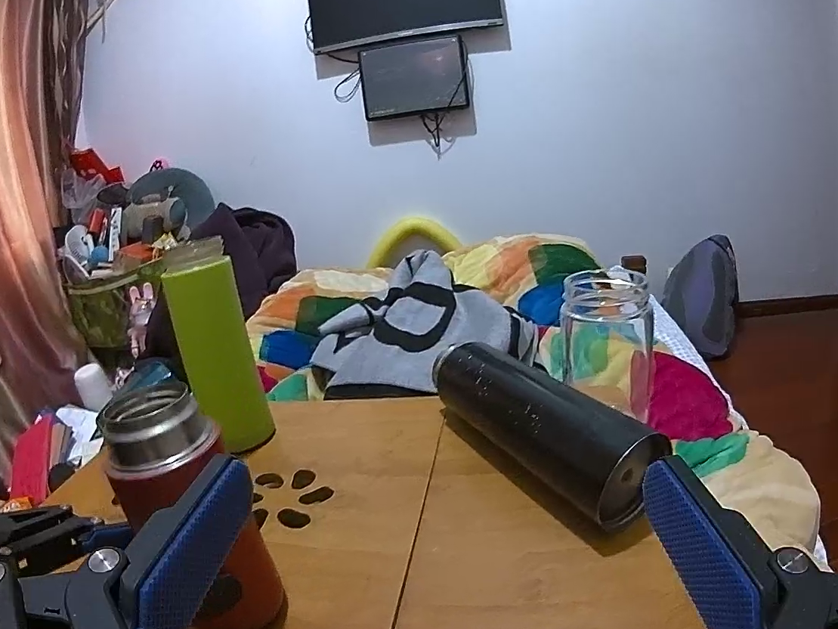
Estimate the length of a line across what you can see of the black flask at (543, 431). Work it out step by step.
True size ≈ 5.9 cm
Edges: (522, 467), (571, 388)
Size in pixels = sqrt((571 - 522)^2 + (467 - 388)^2) = 93 px
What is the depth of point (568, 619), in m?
0.19
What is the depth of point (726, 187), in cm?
165.3
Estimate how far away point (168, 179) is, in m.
1.74
